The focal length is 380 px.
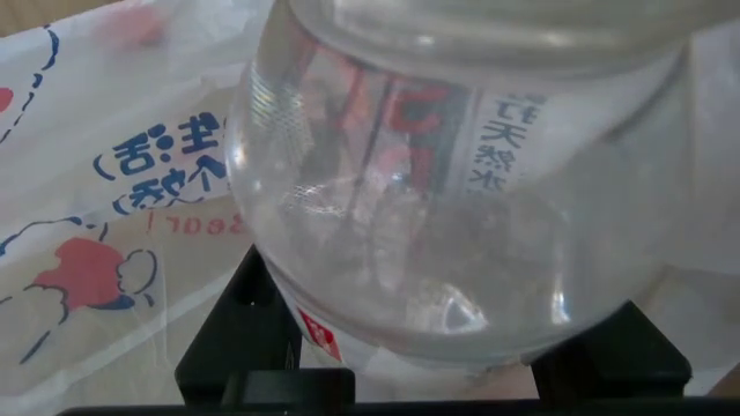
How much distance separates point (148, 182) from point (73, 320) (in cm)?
8.2

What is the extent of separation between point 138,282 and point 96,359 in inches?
1.66

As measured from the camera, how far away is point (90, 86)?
0.173m

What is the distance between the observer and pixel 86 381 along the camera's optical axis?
18.2 cm

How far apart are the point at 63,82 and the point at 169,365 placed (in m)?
0.141

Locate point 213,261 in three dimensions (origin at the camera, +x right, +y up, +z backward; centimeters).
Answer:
(-9.1, -3.3, -22.4)

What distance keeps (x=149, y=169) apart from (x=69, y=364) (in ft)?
0.349

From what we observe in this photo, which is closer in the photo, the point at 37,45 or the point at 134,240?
the point at 37,45

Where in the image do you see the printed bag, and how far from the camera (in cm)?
[104,198], 20.8 cm

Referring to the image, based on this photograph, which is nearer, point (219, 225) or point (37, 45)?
point (37, 45)

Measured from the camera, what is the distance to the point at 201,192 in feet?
0.769

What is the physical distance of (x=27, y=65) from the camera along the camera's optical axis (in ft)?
0.500

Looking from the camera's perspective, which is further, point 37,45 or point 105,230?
point 105,230

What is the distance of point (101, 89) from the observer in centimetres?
17.7

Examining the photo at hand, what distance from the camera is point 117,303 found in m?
0.204

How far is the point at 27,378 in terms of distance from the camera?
0.179 m

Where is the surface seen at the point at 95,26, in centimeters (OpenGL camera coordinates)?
(-12.2, 8.1, -16.7)

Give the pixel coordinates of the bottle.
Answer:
(464, 198)

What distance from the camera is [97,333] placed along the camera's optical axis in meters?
0.195
